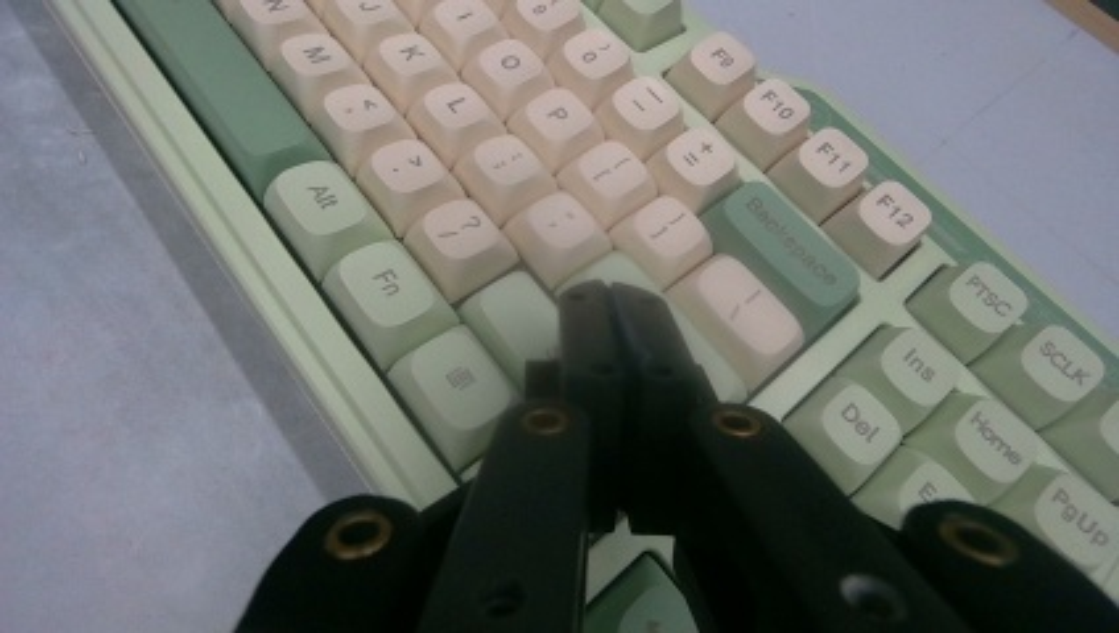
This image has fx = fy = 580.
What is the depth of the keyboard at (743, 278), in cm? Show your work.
Physical span ≈ 20.7 cm
Edges: (189, 206), (1089, 324)
Span in the image = √((1089 - 189)² + (324 - 206)²) = 908 px
Distance from the camera = focal length × physical span / span in the image = 580 × 20.7 / 908 = 13.2 cm
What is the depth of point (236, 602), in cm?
10.4
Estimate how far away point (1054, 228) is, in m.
0.205
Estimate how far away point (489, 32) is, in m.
0.142
